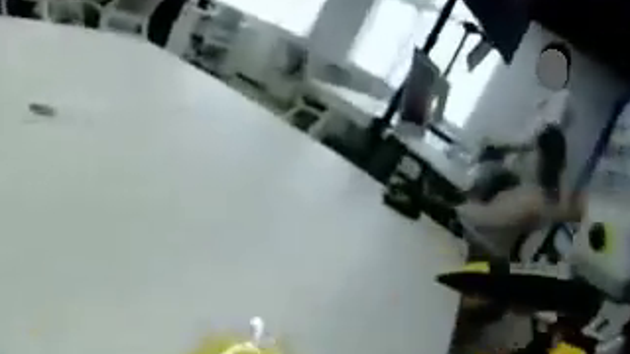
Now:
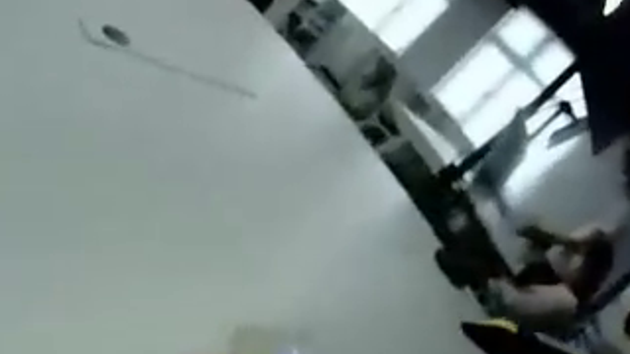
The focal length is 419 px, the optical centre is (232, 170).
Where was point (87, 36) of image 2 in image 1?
[20, 118]
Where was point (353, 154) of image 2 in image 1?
[290, 144]
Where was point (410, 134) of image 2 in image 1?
[337, 105]
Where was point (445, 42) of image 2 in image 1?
[345, 9]
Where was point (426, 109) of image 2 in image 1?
[347, 76]
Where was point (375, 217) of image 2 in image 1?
[318, 186]
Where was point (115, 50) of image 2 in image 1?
[47, 122]
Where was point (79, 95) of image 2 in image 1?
[34, 168]
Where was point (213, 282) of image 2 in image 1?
[190, 273]
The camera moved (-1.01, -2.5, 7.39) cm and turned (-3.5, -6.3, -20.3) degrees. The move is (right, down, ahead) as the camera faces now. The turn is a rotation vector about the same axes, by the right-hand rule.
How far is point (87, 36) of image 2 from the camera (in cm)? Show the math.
Same point in image 1: (20, 118)
Lens distortion: too large to triangulate
Estimated depth ≈ 43.0 cm
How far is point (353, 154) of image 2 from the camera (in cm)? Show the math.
Same point in image 1: (290, 144)
Lens distortion: small
Without the rotation = (290, 144) rotated by (3.5, 6.3, 20.3) degrees = (347, 148)
Disparity in x = 347 - 353 = -6 px, too small to triangulate
Estimated depth ≈ 80.9 cm
